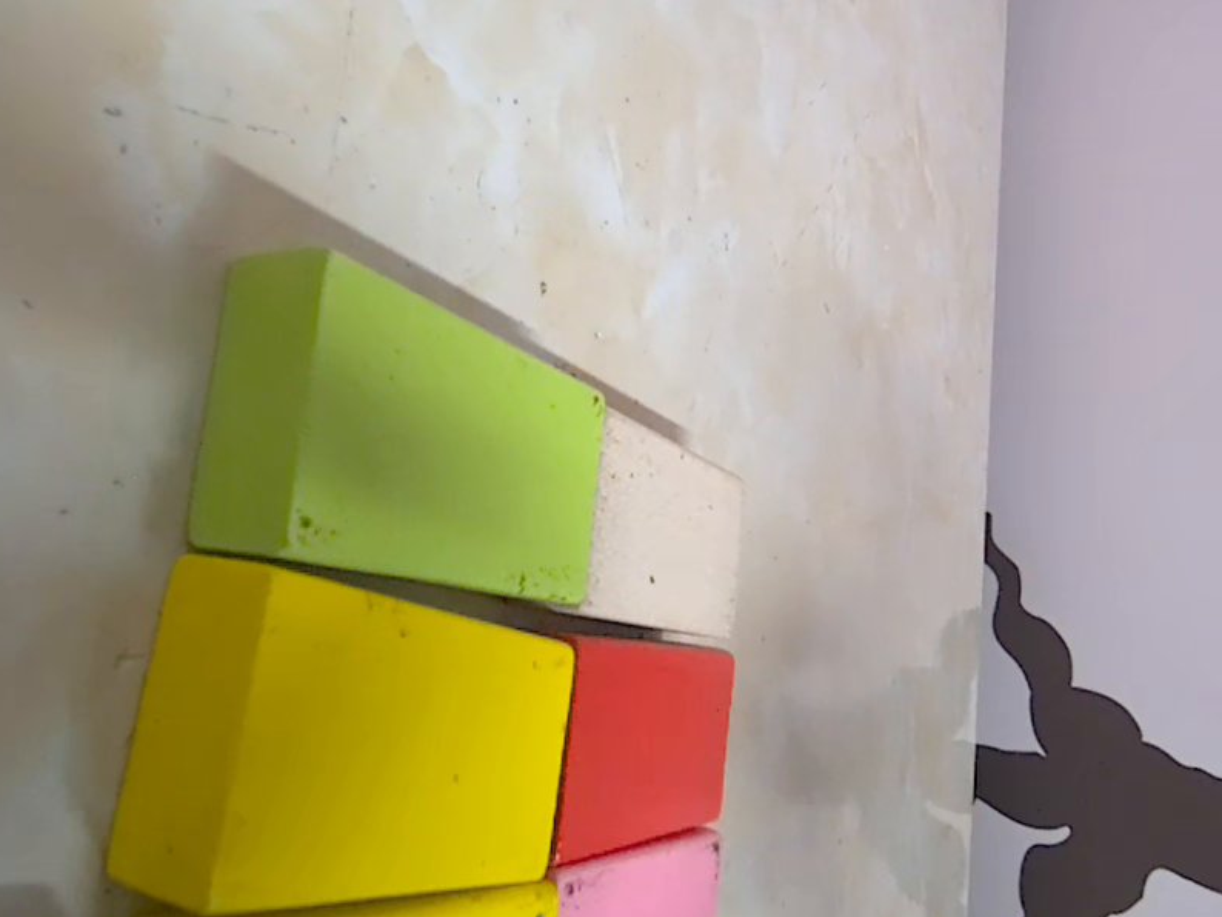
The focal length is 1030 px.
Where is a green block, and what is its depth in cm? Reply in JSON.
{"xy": [400, 450], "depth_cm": 10.9}
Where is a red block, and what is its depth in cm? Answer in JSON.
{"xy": [647, 693], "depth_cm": 16.1}
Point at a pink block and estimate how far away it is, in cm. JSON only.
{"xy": [636, 897], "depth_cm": 16.0}
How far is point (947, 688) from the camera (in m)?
0.44
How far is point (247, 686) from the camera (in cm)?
9.4
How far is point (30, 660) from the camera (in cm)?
9.0
